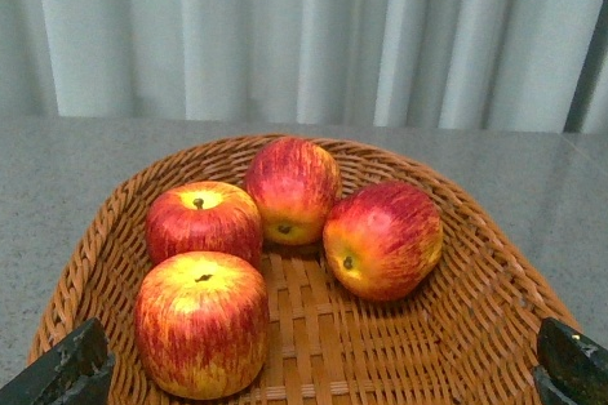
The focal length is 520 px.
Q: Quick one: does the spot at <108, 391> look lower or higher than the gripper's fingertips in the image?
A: lower
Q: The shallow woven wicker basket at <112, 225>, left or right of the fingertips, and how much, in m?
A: 0.102m to the left
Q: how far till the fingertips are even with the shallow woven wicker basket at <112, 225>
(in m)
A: around 0.190m
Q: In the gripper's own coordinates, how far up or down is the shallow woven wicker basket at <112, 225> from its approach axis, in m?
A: 0.090m down
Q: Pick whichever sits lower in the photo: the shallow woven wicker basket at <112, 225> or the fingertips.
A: the fingertips
